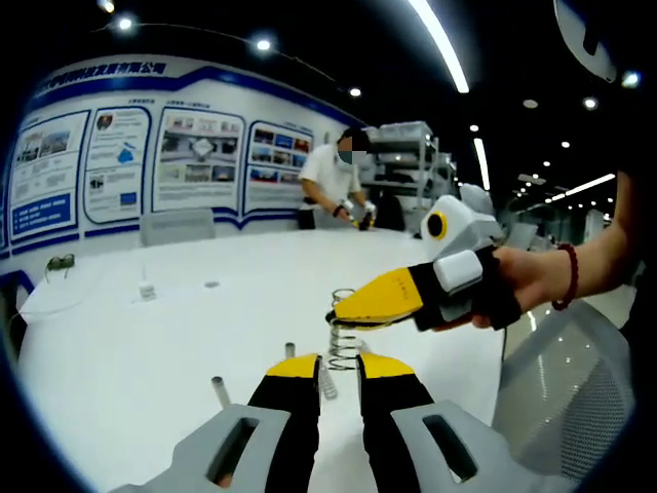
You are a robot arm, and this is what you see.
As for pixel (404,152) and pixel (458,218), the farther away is pixel (404,152).
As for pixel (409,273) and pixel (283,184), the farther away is pixel (283,184).
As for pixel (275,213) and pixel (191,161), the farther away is pixel (275,213).
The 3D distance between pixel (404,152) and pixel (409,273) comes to 301 cm.
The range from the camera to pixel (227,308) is 38 cm.
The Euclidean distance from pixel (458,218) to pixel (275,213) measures 259 cm.
